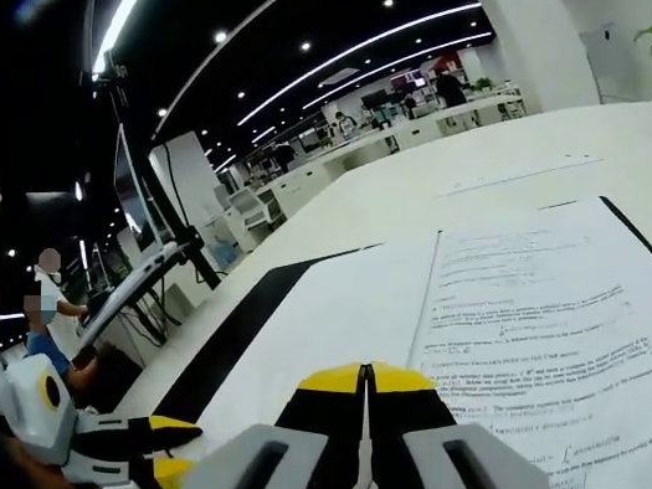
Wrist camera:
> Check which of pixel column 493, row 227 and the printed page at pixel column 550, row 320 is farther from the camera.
Pixel column 493, row 227.
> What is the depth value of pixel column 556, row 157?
Roughly 277 millimeters.
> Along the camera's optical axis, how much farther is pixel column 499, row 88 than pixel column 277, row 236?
Roughly 2937 millimeters.
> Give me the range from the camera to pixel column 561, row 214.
Roughly 162 millimeters.
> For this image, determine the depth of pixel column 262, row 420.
Roughly 152 millimeters.
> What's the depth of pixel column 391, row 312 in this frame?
Roughly 189 millimeters.
